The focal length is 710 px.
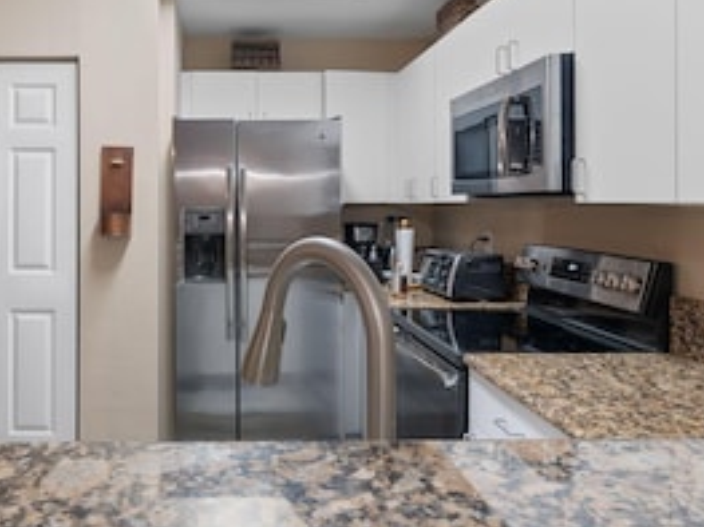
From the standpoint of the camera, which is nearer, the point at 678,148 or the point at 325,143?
the point at 678,148

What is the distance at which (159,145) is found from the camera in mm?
3198

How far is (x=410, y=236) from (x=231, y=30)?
1.53 meters

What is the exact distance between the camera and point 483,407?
202 cm

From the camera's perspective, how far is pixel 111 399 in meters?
3.19

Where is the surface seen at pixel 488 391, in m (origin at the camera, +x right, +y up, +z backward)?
(0.34, -0.33, -1.98)

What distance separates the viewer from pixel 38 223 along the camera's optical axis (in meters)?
3.14

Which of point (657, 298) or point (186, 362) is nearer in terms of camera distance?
point (657, 298)

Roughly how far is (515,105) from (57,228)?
2106mm

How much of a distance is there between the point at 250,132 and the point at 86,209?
0.84m

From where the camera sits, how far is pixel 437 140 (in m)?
3.16

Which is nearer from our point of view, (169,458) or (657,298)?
(169,458)

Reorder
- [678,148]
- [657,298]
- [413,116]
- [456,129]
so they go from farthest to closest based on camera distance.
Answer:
[413,116] → [456,129] → [657,298] → [678,148]

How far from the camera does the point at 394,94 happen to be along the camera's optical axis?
3.80 meters

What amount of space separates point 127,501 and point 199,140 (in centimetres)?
289

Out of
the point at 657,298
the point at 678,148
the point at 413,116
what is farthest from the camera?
the point at 413,116

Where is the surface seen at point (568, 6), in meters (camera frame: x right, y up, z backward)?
(0.56, 0.70, -1.99)

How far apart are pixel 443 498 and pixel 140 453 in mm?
223

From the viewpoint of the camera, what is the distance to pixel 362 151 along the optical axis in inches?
150

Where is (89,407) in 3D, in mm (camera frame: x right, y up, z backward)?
(-1219, -659, -3173)

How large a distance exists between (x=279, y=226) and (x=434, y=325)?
37.9 inches

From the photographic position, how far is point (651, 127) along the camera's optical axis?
5.49 feet

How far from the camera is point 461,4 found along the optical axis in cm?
329
